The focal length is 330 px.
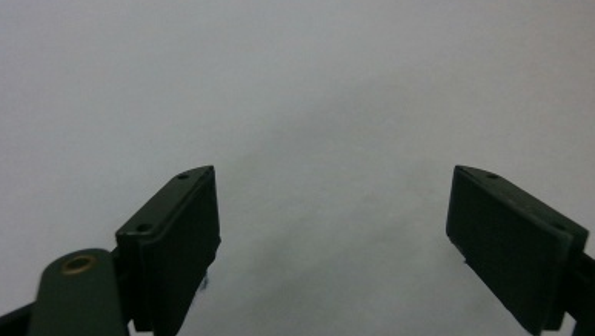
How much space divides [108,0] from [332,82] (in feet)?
0.547

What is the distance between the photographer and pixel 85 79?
188mm

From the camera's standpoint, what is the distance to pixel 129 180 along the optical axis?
153mm

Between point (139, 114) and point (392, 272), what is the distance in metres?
0.141

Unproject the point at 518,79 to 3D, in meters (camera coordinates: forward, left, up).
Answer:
(0.149, -0.102, 0.041)

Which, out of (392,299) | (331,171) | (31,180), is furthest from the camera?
(31,180)

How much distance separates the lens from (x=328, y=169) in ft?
0.460

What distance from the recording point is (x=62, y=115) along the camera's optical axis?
17.7cm

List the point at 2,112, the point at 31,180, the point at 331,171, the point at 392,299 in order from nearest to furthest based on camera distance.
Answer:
the point at 392,299 < the point at 331,171 < the point at 31,180 < the point at 2,112

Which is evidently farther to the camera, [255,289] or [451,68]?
[451,68]

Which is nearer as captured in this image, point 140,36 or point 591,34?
point 591,34

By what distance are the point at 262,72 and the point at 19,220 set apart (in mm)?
130

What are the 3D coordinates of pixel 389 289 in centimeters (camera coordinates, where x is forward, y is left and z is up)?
(11.6, -3.2, -4.2)

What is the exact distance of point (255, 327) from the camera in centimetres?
11.7

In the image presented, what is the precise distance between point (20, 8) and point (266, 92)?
0.196 m

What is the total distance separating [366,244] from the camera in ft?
0.406

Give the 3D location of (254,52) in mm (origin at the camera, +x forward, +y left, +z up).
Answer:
(178, 23, 62)

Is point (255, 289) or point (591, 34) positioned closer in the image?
point (255, 289)

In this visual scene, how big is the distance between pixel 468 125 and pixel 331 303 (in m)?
0.094

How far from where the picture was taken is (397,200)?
13.0 centimetres

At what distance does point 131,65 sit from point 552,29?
22.2 centimetres

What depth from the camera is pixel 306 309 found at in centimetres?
11.7

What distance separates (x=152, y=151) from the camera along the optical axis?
0.158 meters
